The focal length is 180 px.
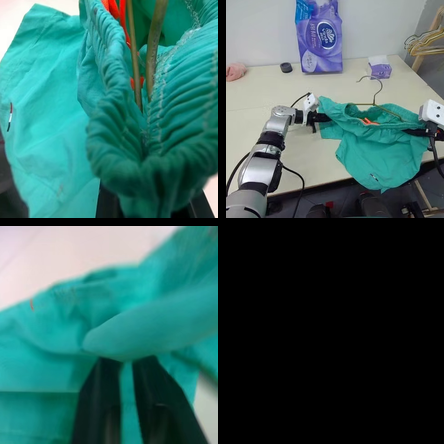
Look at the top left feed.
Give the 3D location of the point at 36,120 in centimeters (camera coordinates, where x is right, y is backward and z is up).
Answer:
(-7.6, -19.3, -1.2)

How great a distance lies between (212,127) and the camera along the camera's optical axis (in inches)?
2.34

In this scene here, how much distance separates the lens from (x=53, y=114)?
0.646 feet

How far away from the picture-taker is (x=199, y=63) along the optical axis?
0.218 feet

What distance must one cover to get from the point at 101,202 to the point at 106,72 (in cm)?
4.6

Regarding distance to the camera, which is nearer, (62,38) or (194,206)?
(194,206)

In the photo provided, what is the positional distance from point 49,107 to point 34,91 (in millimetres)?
24

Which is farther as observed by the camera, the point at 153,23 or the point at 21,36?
the point at 21,36

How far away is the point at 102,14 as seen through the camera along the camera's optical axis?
0.276ft

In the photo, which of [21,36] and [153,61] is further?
[21,36]

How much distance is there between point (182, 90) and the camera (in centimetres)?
6.6

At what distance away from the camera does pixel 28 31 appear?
22.9 cm

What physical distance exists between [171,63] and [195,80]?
1.4 cm

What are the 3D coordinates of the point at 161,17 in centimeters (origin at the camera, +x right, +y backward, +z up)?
(2.5, -8.1, 4.3)

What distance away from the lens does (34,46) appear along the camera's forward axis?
22.9cm

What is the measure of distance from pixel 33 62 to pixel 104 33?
0.17 metres

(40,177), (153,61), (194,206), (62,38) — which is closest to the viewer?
(194,206)

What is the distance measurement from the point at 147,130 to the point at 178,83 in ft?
0.07

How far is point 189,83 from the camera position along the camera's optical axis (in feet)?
0.22

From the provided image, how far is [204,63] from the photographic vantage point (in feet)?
0.21

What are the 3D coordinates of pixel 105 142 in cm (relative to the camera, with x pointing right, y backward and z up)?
(-0.1, -6.3, -1.2)

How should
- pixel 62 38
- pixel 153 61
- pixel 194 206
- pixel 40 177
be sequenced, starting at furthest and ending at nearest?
pixel 62 38 → pixel 40 177 → pixel 153 61 → pixel 194 206

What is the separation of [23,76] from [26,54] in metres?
0.03
